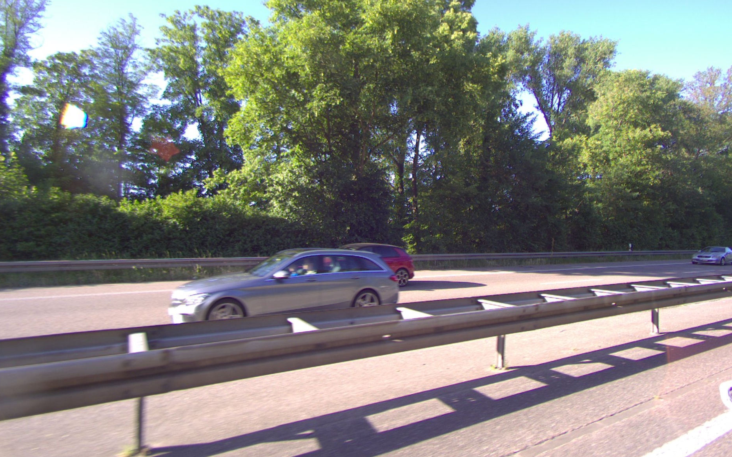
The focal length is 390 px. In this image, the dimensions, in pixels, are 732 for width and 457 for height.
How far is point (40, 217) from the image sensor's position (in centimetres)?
1448

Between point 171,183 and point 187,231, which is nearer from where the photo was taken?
point 187,231

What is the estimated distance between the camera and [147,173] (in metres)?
30.8

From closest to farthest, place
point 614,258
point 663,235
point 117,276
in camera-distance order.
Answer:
point 117,276 < point 614,258 < point 663,235

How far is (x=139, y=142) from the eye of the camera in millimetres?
31883

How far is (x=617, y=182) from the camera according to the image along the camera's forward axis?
32.4m

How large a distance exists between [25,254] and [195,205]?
601 cm

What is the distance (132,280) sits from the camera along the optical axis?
43.0 feet

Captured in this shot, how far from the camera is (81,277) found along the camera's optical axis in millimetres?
12851

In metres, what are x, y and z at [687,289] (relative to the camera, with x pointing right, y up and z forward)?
(5.85, -1.07, 7.04)

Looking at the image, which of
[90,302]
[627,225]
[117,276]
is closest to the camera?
[90,302]

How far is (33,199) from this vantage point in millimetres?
14668

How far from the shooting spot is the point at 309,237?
65.5ft

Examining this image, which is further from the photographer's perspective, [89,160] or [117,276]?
[89,160]

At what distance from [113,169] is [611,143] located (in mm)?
46600

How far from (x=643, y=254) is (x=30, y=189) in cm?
3961

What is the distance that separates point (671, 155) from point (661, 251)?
875 centimetres

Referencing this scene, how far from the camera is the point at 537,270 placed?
18599 millimetres

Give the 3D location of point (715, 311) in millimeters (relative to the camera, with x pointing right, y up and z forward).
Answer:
(7664, -1755, 8477)

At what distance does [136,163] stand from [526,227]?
106 feet

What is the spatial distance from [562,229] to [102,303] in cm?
2895

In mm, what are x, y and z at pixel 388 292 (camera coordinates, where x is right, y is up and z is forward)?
(494, -1341, 8421)

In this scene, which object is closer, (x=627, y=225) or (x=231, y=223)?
(x=231, y=223)
